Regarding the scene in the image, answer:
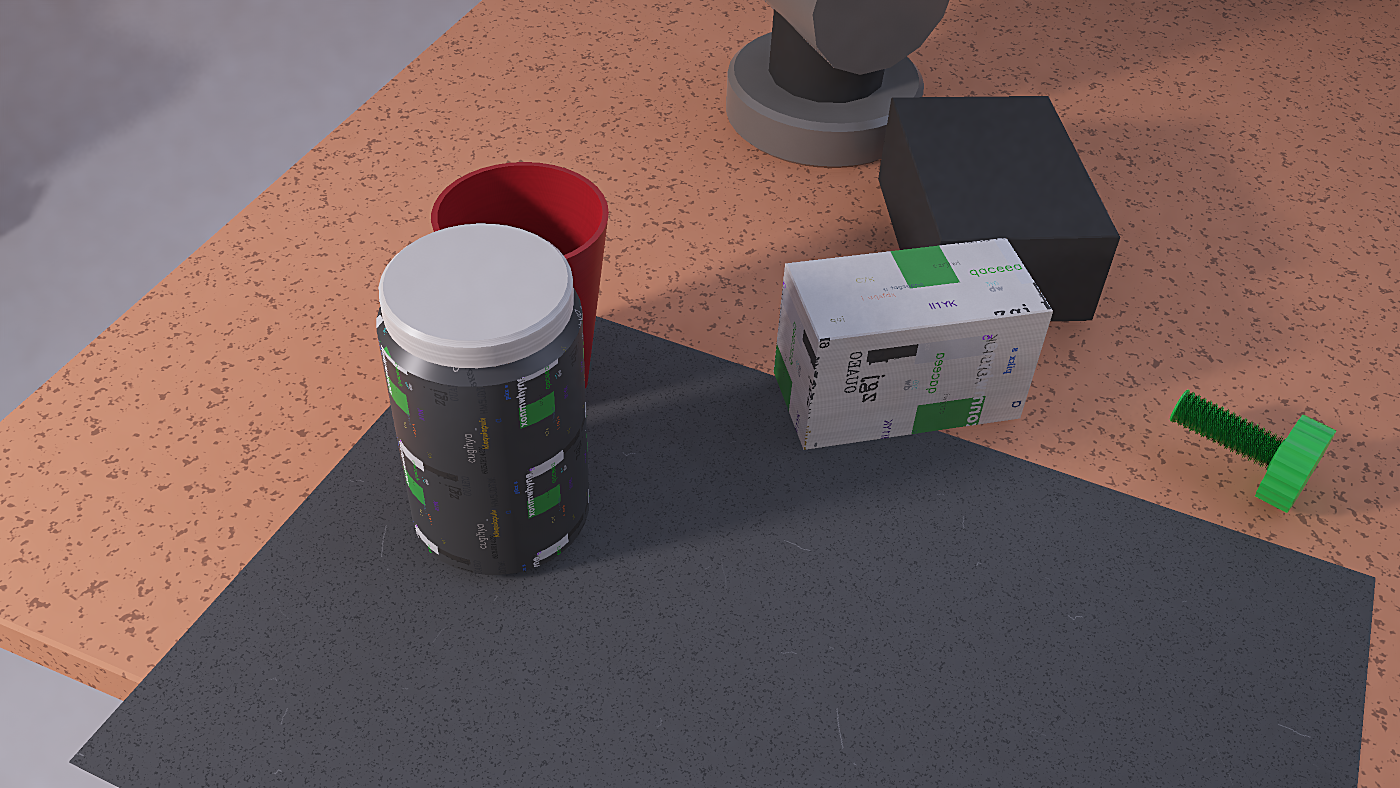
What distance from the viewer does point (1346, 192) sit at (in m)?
0.858

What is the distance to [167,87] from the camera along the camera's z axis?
222.8 centimetres

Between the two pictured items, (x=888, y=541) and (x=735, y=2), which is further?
(x=735, y=2)

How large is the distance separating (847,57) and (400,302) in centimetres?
39.9

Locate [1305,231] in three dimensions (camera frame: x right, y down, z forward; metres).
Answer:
(0.393, -0.105, 0.825)

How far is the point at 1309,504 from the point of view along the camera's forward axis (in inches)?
25.85

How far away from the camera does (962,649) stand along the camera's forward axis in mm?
585

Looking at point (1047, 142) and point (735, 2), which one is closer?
point (1047, 142)

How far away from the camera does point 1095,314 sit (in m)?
0.758

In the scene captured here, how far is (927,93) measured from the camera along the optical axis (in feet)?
3.045

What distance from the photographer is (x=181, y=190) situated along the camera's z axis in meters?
2.018

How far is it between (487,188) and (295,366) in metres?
0.154

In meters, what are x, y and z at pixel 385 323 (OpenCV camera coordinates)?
(-0.129, -0.029, 0.520)

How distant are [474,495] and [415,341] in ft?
0.278

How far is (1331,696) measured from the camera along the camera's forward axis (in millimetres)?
574

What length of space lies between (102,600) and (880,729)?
0.360 metres

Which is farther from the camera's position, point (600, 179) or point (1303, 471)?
point (600, 179)
